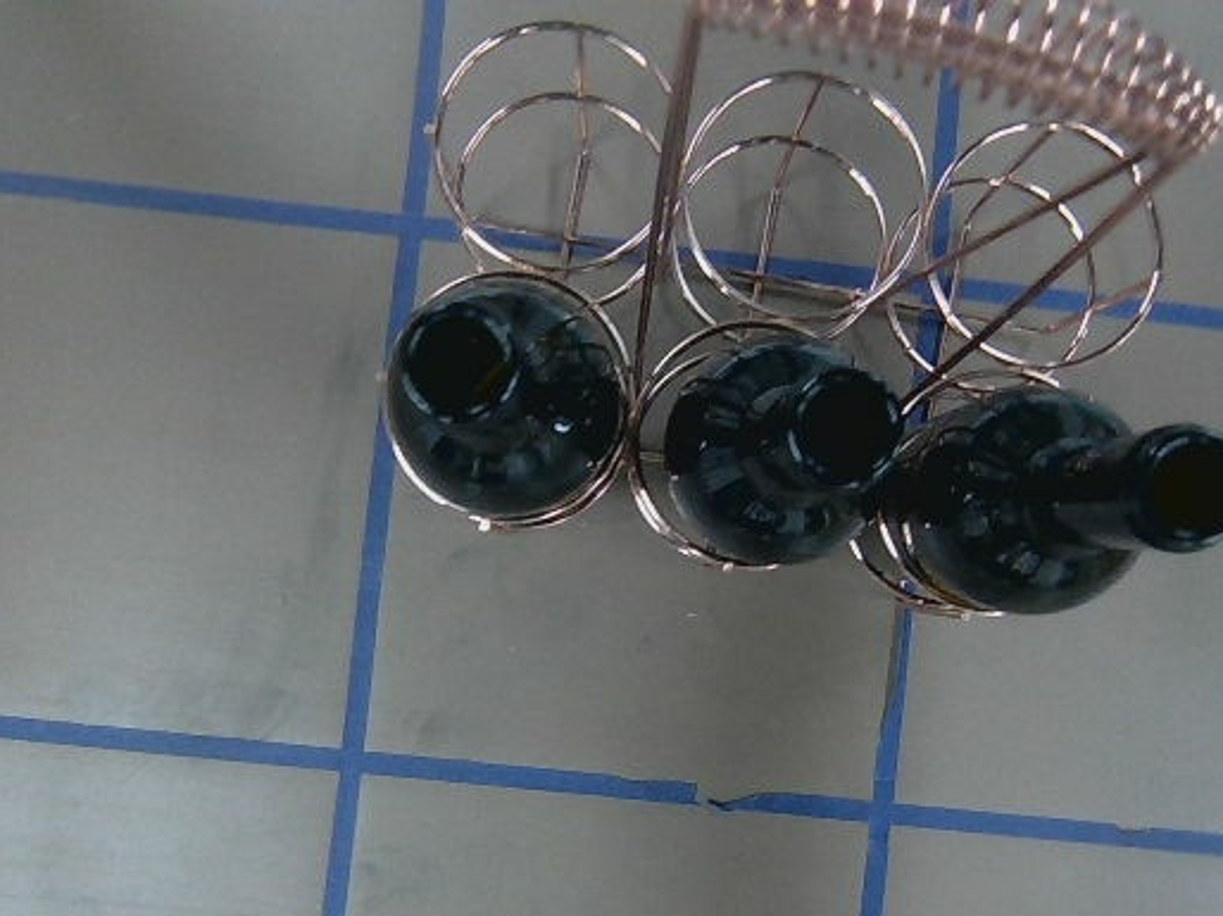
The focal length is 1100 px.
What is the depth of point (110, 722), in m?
0.483
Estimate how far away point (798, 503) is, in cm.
32.3
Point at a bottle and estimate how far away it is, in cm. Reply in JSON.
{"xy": [1029, 498], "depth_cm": 31.4}
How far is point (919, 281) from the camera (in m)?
0.495
